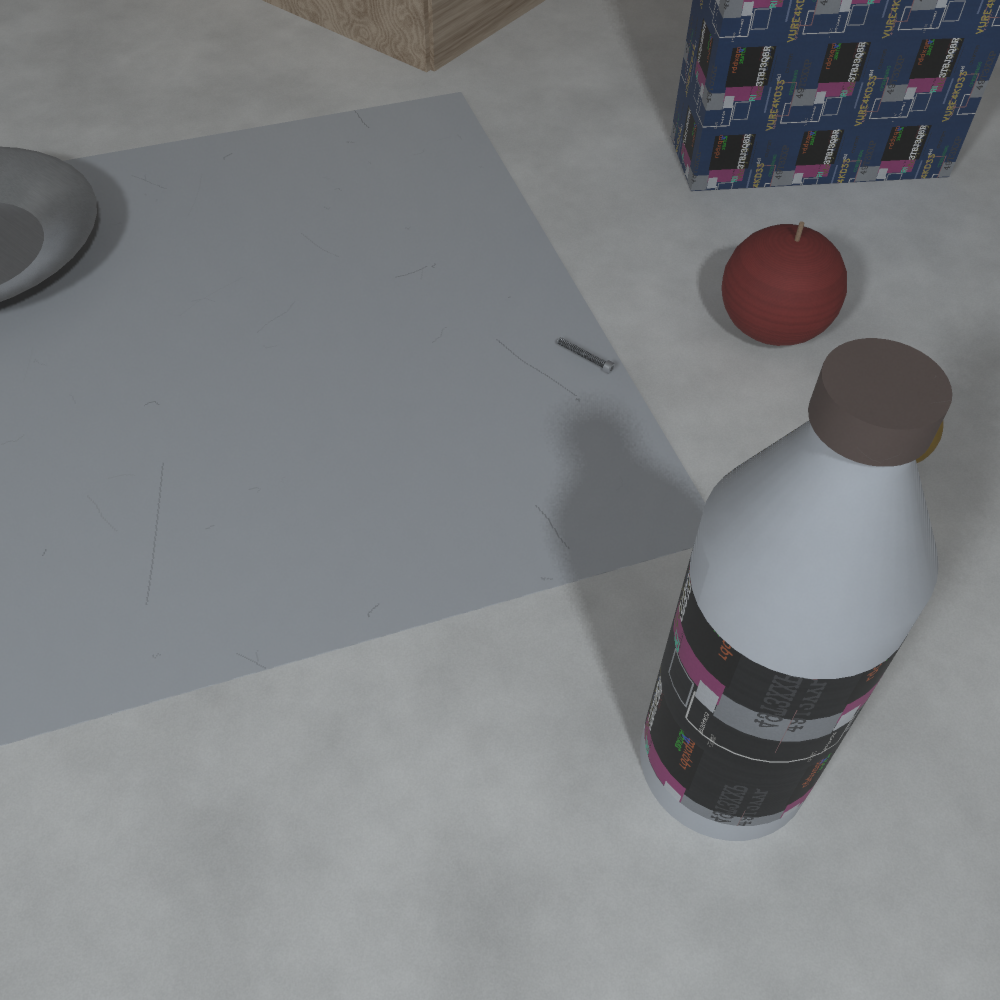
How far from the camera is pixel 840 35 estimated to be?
565mm

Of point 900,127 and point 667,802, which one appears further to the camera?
point 900,127

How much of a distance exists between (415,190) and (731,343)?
0.216 meters

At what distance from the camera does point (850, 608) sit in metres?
0.269

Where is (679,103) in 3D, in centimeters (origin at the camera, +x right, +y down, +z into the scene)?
(11.0, -24.4, 64.3)

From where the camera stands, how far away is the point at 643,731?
40.3cm

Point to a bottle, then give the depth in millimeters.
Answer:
[797,596], 271 millimeters

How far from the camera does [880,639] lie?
0.277m

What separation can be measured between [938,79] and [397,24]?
1.134 ft

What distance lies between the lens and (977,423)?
1.704 ft

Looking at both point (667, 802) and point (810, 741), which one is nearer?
point (810, 741)

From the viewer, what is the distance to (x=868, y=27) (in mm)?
563

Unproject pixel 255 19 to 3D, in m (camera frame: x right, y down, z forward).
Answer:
(-0.177, -0.347, 0.755)

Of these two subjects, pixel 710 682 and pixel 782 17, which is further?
pixel 782 17

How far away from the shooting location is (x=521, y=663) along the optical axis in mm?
432

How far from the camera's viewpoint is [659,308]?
569 mm

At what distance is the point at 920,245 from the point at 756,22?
159 millimetres

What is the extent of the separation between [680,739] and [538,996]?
99mm
